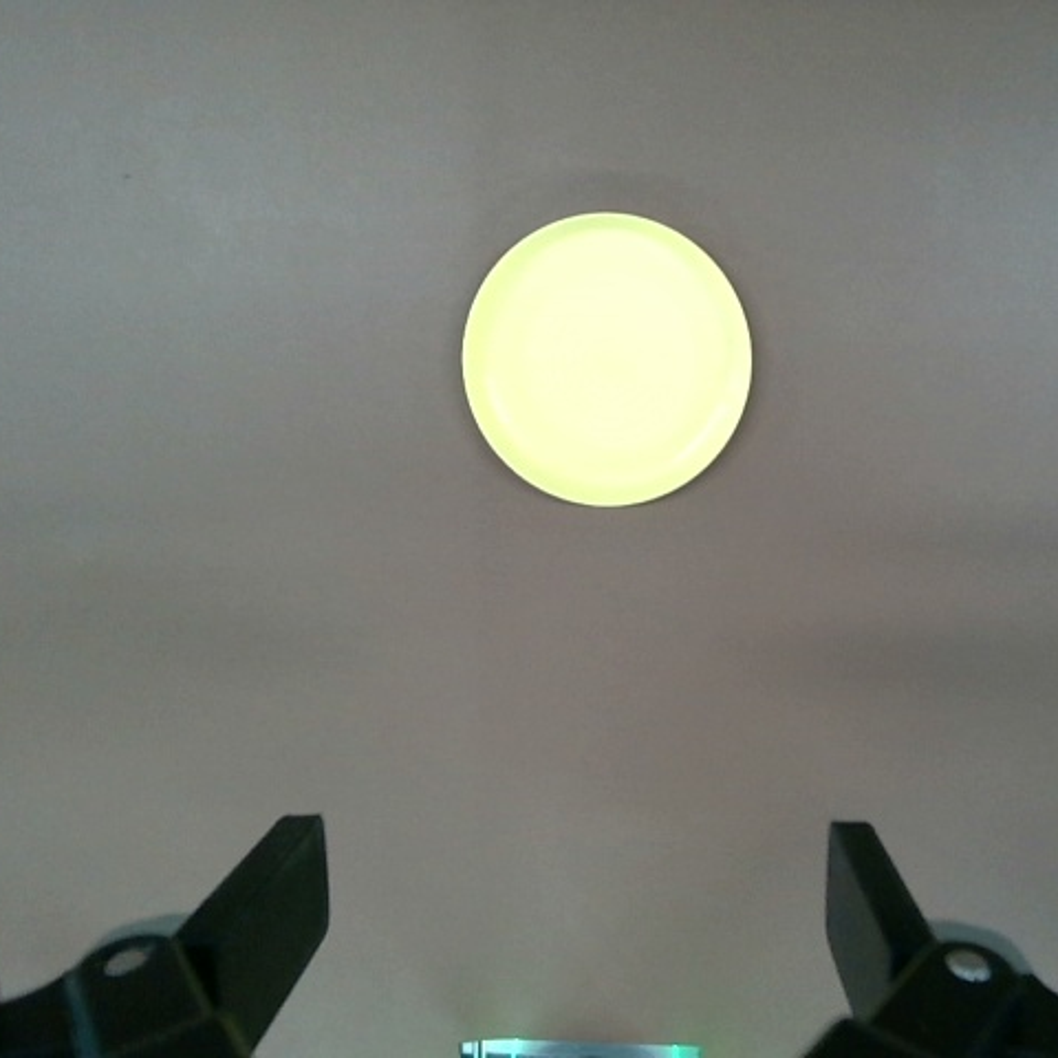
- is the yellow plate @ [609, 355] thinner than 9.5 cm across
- No
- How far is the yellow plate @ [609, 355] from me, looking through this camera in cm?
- Somewhere near 56.0 cm.
